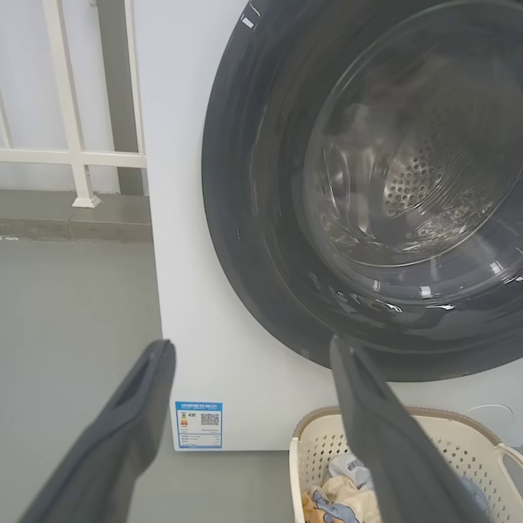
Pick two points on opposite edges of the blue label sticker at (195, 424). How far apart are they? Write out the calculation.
Real size ≈ 6.2 cm
Edges: (176, 425), (221, 424)
Size in pixels = √((221 - 176)² + (425 - 424)²) = 45 px
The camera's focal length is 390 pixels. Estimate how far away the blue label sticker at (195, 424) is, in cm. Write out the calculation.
Distance = focal length × real size / size in pixels = 390 × 6.2 / 45 = 53.7 cm
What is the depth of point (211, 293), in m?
0.437
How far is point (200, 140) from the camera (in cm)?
35.5
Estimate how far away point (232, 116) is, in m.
0.327
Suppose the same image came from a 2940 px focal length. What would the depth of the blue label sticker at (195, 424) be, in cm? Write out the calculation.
Distance = focal length × real size / size in pixels = 2940 × 6.2 / 45 = 405.1 cm
